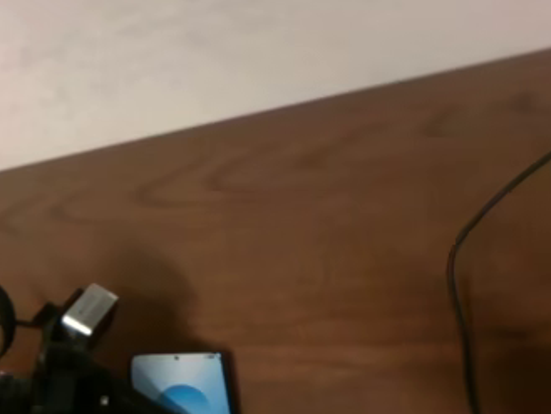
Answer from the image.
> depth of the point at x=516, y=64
Approx. 59.1 centimetres
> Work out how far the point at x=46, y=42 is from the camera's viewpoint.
Approx. 59.4 centimetres
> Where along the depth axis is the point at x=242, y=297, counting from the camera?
Approx. 49.4 centimetres
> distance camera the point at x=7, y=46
Approx. 59.7 centimetres
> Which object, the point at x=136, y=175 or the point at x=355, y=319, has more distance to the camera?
The point at x=136, y=175
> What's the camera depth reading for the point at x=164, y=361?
Approx. 43.4 centimetres
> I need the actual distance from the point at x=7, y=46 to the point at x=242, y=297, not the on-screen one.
Approx. 37.9 centimetres
